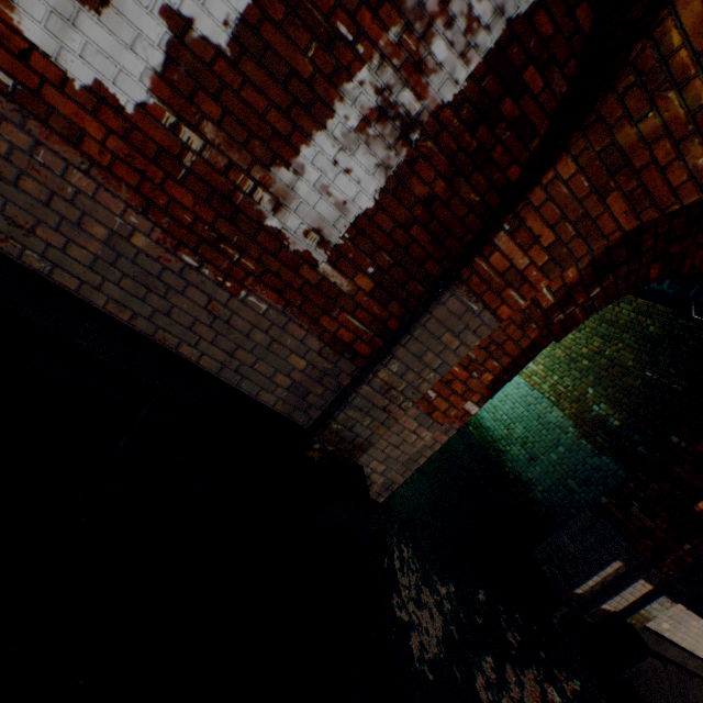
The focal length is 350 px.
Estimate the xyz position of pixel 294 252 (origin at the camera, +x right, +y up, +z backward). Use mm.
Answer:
(-354, 621, -2197)

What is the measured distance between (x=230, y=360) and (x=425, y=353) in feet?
4.44

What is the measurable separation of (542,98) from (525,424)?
20.8 ft

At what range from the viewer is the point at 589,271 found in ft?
7.86

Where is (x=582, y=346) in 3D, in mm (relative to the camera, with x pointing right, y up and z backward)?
(4489, 96, -6824)

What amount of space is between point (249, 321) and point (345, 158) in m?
1.16

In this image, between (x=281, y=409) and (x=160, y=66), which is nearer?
(x=160, y=66)

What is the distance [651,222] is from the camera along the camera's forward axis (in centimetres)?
230

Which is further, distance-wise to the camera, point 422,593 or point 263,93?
point 422,593

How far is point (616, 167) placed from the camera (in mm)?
1913

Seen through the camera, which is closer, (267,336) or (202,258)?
(202,258)

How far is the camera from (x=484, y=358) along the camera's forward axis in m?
2.61

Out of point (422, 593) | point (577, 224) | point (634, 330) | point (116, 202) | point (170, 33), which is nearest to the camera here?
point (170, 33)

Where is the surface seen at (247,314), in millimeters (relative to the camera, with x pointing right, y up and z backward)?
(-686, 243, -2322)

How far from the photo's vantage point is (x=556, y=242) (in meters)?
2.13

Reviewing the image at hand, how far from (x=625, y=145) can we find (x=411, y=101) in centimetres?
115

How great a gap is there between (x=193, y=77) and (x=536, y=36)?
72.0 inches

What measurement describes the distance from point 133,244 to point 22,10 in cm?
105

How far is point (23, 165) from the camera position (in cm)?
183

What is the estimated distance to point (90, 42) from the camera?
167cm

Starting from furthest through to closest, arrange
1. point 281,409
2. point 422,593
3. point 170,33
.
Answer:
point 422,593, point 281,409, point 170,33

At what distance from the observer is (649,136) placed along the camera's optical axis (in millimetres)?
1813

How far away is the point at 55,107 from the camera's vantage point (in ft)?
5.74
